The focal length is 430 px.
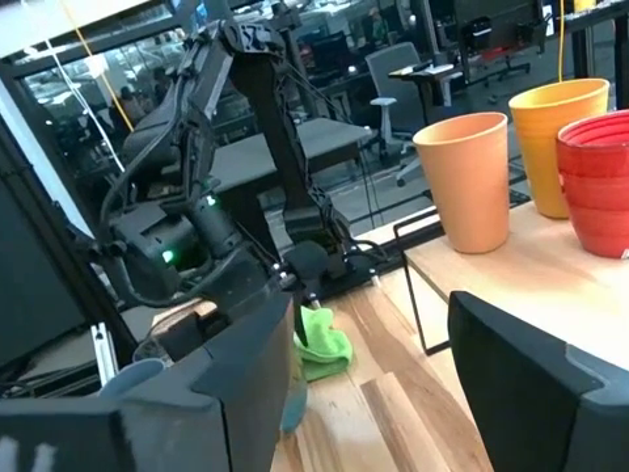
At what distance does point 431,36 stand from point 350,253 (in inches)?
126.30

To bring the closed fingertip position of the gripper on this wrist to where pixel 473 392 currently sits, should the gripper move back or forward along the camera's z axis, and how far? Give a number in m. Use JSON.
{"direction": "back", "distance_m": 0.019}

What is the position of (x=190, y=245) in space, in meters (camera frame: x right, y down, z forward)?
(-0.103, 0.008, 0.364)

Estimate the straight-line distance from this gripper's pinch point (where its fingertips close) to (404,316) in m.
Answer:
0.548

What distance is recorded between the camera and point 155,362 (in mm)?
575

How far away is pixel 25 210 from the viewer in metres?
0.636

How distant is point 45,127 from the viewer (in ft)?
12.194

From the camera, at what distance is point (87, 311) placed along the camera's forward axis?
702mm

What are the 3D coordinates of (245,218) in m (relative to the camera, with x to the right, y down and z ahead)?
(-0.193, -0.050, 1.224)

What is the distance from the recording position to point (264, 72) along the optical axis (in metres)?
0.575

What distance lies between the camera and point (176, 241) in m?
0.357

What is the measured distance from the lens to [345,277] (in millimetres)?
741

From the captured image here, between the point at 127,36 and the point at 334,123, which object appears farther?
the point at 127,36

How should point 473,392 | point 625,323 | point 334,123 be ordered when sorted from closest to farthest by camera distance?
point 473,392 < point 625,323 < point 334,123

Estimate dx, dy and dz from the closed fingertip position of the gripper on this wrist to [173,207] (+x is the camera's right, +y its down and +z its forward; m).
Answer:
(-0.138, -0.043, 0.269)

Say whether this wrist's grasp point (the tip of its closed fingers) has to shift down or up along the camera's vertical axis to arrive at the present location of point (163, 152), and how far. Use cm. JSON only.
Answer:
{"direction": "up", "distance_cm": 9.3}

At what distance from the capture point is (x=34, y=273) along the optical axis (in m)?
2.871

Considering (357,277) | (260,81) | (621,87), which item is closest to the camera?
(260,81)

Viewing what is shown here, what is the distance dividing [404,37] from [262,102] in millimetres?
3698

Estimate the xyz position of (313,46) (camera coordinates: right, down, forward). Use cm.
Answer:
(-0.3, -168.2, 379.3)

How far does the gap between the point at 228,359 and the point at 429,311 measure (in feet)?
1.939

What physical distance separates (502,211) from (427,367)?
226 millimetres

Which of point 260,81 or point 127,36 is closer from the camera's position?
point 260,81

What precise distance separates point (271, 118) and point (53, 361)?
3013 mm

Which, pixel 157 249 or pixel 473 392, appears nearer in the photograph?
pixel 473 392

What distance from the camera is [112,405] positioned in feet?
0.118

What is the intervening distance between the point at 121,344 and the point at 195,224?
448 millimetres
